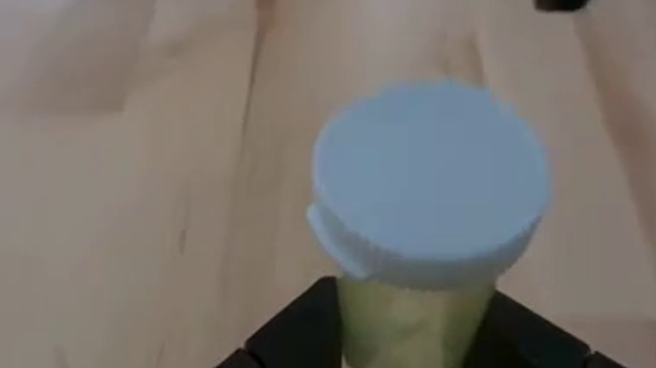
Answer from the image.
Pixel (x=38, y=69) is how far from the camera? Measure in mm. Roughly is fine. 234
Work out how far pixel (x=7, y=237) is from pixel (x=518, y=285). Measure in mm. Roughly is fine. 161
Looking at this photo, is pixel (x=161, y=201) farther from the camera than pixel (x=370, y=83)? No.
Can you estimate how far pixel (x=161, y=201) is from pixel (x=240, y=251)? Measure in mm. Roughly is fine. 35
What distance separates pixel (x=518, y=285) from the camera? Measure in mm. Roughly is fine. 162
Which of these two is further from the camera: pixel (x=351, y=33), pixel (x=240, y=251)? pixel (x=351, y=33)
